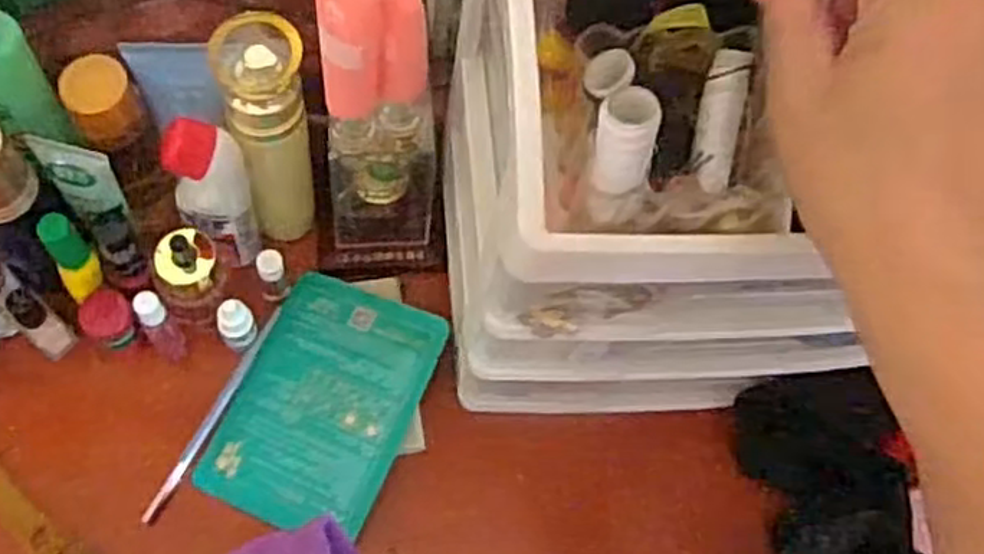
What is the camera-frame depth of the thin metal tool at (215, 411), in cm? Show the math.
Edges: (280, 311), (144, 526)
Actual span across the view ≈ 15.1 cm
Span in pixels = √((280 - 144)² + (526 - 311)²) = 254 px
Focal length ≈ 940 px
Distance from the camera = focal length × actual span / span in pixels = 940 × 15.1 / 254 = 55.9 cm
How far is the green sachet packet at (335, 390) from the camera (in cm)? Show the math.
Edges: (385, 296), (265, 525)
Actual span across the view ≈ 15.1 cm
Span in pixels = √((385 - 265)² + (525 - 296)²) = 259 px
Distance from the camera = focal length × actual span / span in pixels = 940 × 15.1 / 259 = 54.8 cm
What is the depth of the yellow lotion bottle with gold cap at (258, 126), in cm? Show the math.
Edges: (245, 12), (302, 240)
Actual span across the view ≈ 13.0 cm
Span in pixels = √((302 - 245)² + (240 - 12)²) = 235 px
Distance from the camera = focal length × actual span / span in pixels = 940 × 13.0 / 235 = 52.0 cm
